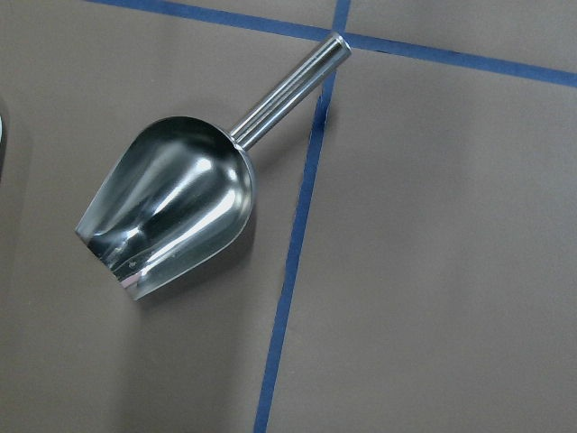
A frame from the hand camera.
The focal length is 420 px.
How much distance separates the camera from point column 85, row 105 in cm? 32.4 cm
How far does the camera sit from the metal scoop located at column 172, row 207 in cm? 30.0 cm
Tell me how far it is between point column 160, row 166 and point column 85, row 105. Report lengths in cm. 9.1 cm
Need depth of point column 292, row 267 from the camera. Report lengths in cm. 32.3 cm
Please tell me the depth of point column 9, row 199 as seen from the camera. Report lengths in cm. 33.0 cm
What's the distance from my viewpoint to point column 389, row 289 in cm? 32.1 cm
Please determine how far apart point column 279, row 292 and point column 258, row 372 are. Report lengths in cm. 6.5 cm
Straight-line distance, point column 292, row 267 to the metal scoop located at column 172, row 207 in cm? 10.1 cm
